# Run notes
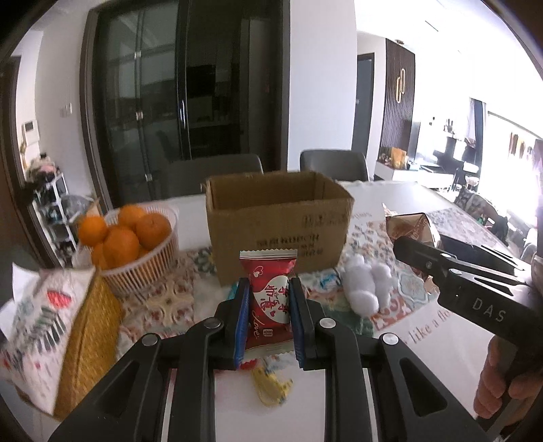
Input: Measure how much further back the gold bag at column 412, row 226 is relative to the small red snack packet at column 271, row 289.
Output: around 2.7 cm
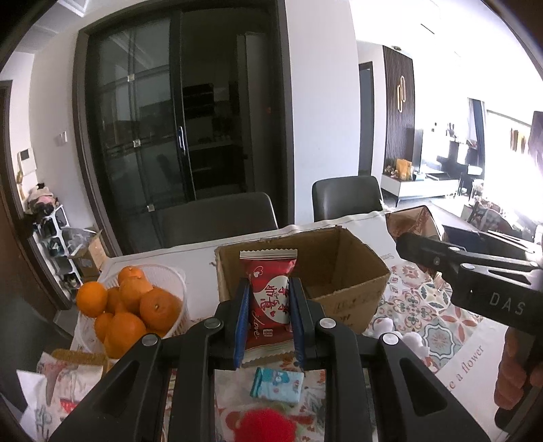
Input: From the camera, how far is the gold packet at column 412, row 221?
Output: around 12.4 cm
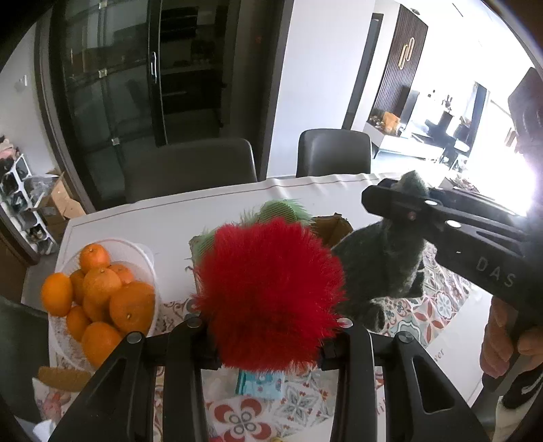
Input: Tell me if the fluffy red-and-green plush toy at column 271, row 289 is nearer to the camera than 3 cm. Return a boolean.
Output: false
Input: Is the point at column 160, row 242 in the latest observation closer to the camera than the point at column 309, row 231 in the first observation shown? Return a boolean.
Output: false
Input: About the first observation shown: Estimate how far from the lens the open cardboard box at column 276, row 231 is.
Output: around 31.2 cm
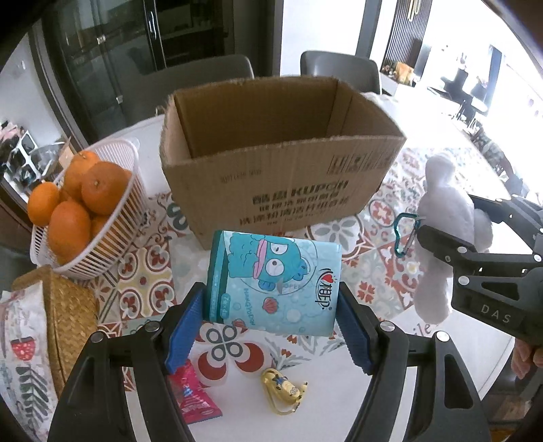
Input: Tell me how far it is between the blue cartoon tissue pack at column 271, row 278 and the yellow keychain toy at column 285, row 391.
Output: around 15.0 cm
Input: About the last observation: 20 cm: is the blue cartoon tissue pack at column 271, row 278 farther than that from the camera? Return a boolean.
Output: false
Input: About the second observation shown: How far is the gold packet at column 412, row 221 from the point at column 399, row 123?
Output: around 315.4 cm
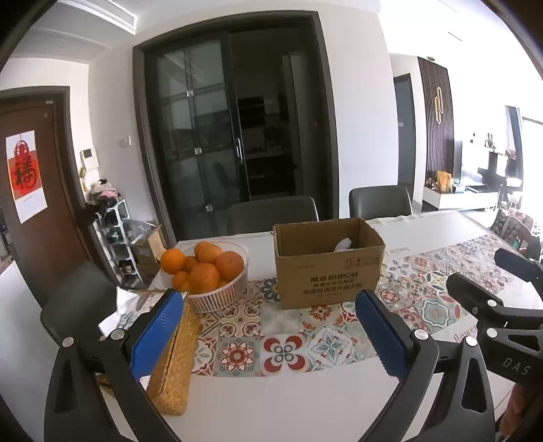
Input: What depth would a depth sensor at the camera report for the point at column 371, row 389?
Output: around 25.0 cm
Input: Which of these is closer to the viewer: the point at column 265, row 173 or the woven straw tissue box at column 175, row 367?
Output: the woven straw tissue box at column 175, row 367
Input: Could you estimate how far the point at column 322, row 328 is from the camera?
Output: around 39.6 cm
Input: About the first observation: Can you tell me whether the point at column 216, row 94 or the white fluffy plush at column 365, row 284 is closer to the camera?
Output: the white fluffy plush at column 365, row 284
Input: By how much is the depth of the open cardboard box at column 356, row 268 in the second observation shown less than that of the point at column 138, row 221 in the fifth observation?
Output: 119.7 cm
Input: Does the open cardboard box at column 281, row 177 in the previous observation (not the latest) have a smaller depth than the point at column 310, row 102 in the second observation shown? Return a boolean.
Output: true
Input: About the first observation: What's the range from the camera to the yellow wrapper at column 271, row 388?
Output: around 19.8 cm
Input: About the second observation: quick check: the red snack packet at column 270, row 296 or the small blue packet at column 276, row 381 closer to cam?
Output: the red snack packet
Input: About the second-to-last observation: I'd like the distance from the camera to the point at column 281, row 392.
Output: around 16.5 cm
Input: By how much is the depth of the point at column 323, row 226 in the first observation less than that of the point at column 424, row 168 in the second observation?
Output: 230.9 cm
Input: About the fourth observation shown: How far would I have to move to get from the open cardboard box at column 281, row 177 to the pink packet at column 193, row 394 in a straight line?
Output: around 23.3 cm
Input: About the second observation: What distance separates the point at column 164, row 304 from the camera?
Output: around 27.8 cm
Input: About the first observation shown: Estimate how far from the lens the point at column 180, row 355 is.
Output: around 6.1 cm
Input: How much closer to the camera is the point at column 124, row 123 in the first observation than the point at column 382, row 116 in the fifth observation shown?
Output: 21.3 cm
